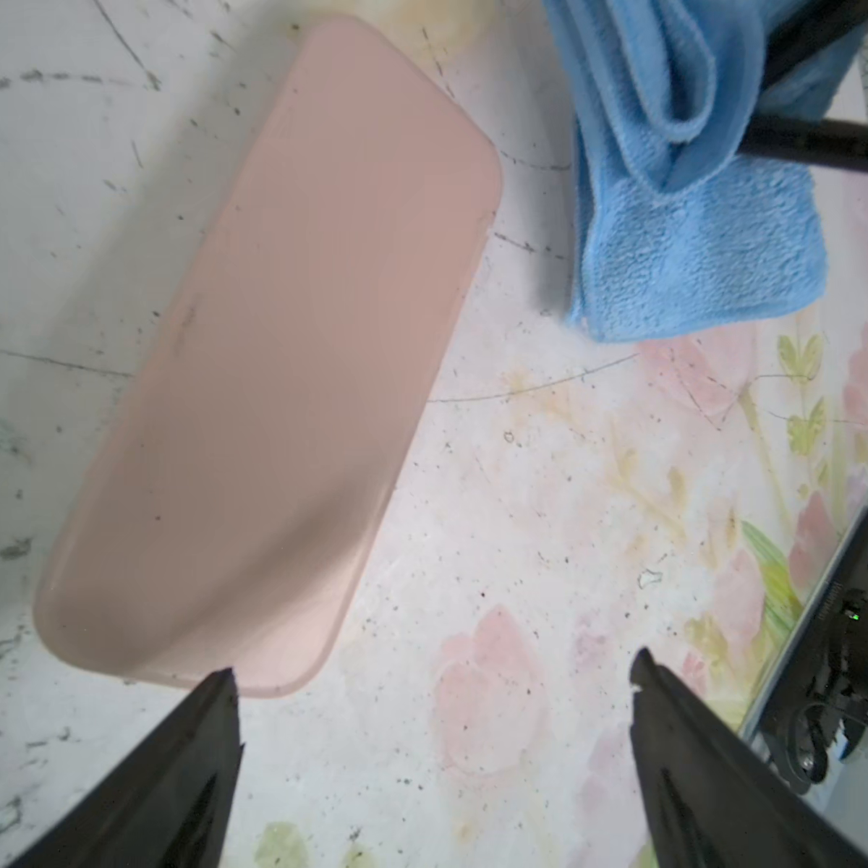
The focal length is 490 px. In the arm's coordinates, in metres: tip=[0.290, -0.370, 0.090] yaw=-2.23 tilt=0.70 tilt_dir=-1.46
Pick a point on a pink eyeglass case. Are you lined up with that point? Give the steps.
Pink eyeglass case: at (278, 360)
Where the gripper would land, going straight down: (351, 616)
Gap right in the image ≈ -0.020 m
Gap up in the image ≈ 0.065 m
Image right, in the arm's axes = (cos(yaw), sin(yaw)) = (cos(-2.23), sin(-2.23)) = (-0.612, -0.790)
Image up, in the arm's axes = (-sin(yaw), cos(yaw)) = (0.790, -0.612)
Move = gap right × image right + gap up × image up = -0.020 × (-0.612, -0.790) + 0.065 × (0.790, -0.612) = (0.064, -0.024) m
New position = tip + move = (0.290, -0.370) + (0.064, -0.024) = (0.354, -0.394) m
Distance to move = √(0.064² + (-0.024)²) = 0.068 m
Lined up (within 0.02 m)? 0.068 ≥ 0.02, so no
